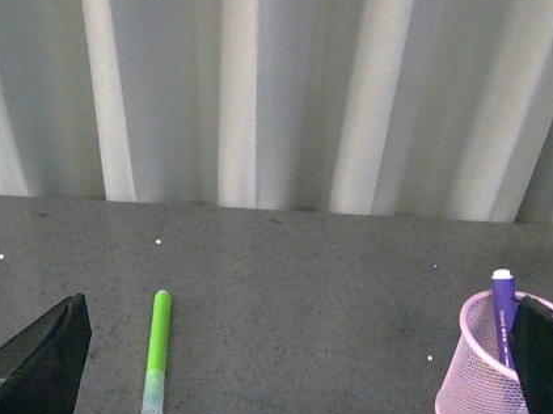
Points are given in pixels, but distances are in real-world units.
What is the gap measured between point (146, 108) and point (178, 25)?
0.327 ft

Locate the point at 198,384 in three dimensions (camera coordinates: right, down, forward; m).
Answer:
(-0.064, 0.146, 0.425)

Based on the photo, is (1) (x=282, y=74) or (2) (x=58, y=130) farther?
(2) (x=58, y=130)

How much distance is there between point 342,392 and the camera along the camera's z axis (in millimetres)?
432

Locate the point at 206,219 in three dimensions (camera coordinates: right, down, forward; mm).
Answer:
(-86, 15, 639)

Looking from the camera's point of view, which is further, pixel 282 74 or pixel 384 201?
pixel 384 201

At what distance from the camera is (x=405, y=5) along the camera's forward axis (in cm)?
52.6

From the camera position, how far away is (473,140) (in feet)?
2.14

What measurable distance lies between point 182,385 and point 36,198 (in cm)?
36.1

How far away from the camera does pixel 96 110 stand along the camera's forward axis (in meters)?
0.59

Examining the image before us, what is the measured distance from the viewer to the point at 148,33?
0.56 m

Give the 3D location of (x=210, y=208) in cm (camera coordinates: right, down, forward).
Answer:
(-8.4, 0.3, 66.0)

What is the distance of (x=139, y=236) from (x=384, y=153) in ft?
0.99

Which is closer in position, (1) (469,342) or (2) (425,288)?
(1) (469,342)

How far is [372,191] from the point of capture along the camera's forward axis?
25.78 inches

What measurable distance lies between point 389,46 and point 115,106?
30.5 centimetres

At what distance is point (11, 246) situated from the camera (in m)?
0.56

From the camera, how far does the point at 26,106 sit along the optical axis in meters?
0.61

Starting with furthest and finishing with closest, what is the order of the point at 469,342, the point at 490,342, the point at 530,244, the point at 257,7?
the point at 530,244
the point at 257,7
the point at 490,342
the point at 469,342

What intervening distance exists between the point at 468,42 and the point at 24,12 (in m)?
0.50

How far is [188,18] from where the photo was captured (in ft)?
1.88

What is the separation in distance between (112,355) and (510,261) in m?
0.45

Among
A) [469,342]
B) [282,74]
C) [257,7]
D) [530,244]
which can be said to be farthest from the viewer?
[530,244]
